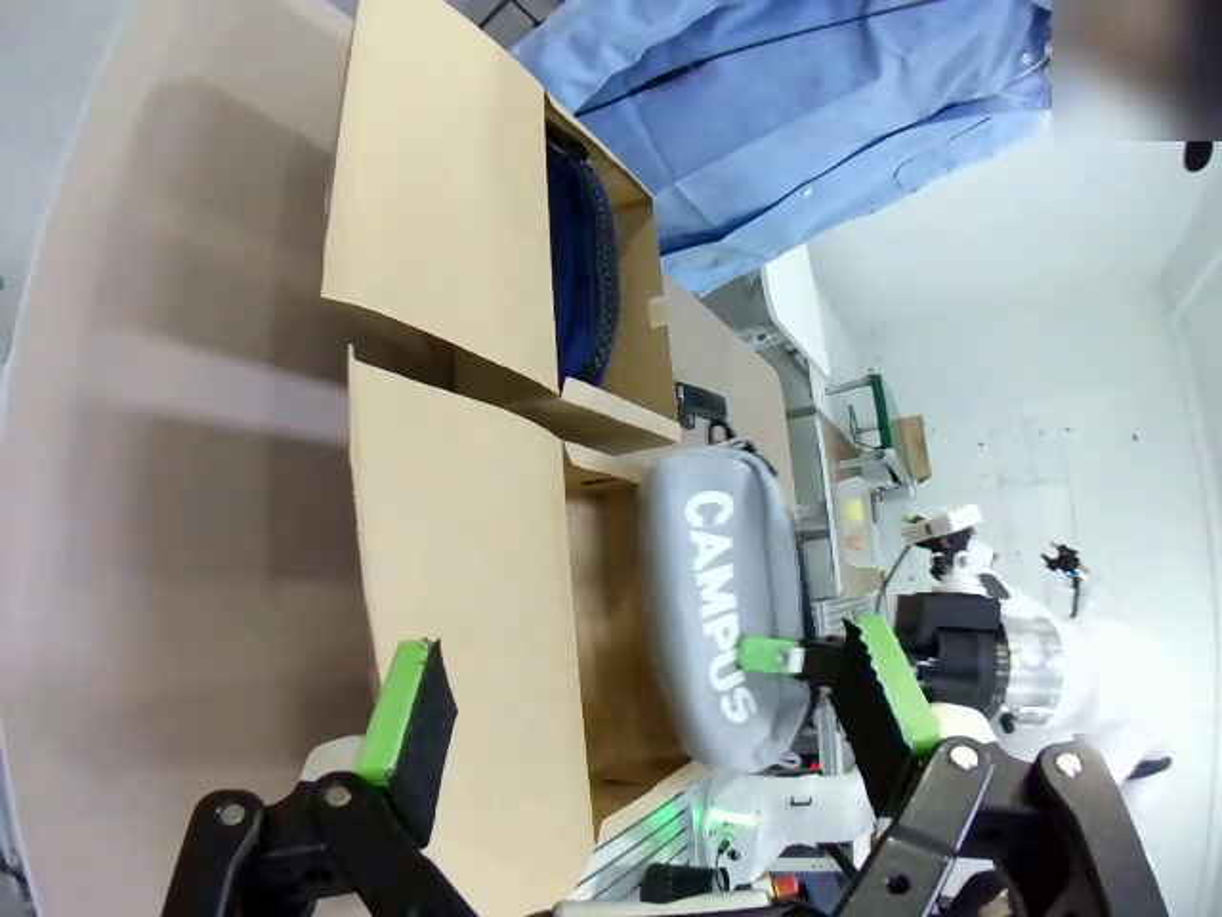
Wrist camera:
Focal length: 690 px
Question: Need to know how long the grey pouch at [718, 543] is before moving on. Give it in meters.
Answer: roughly 0.206 m

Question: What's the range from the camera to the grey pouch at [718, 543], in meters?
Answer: roughly 0.425 m

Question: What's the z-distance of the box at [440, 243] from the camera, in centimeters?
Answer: roughly 31.1 cm

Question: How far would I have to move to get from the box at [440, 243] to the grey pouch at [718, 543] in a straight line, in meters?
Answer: roughly 0.242 m

